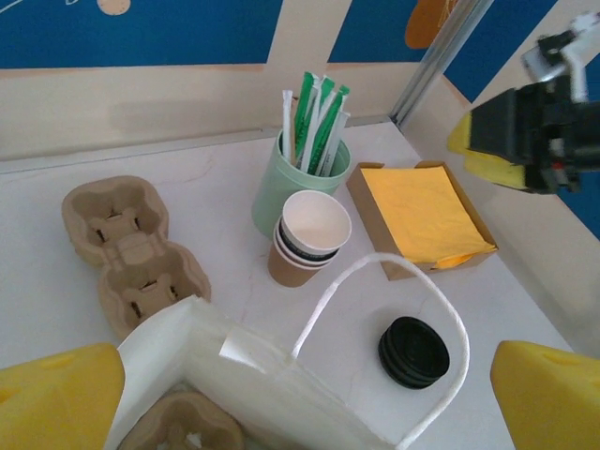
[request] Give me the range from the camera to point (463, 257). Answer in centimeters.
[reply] Point (463, 257) sits about 62.1 centimeters away.
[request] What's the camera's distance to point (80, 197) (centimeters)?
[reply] I'd estimate 43.1 centimeters.
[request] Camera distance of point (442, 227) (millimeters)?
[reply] Depth: 652 millimeters.
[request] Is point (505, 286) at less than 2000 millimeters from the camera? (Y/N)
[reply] Y.
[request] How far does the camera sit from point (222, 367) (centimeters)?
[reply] Roughly 29.4 centimeters.
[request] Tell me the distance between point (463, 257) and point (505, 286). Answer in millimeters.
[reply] Straight line: 128 millimeters.
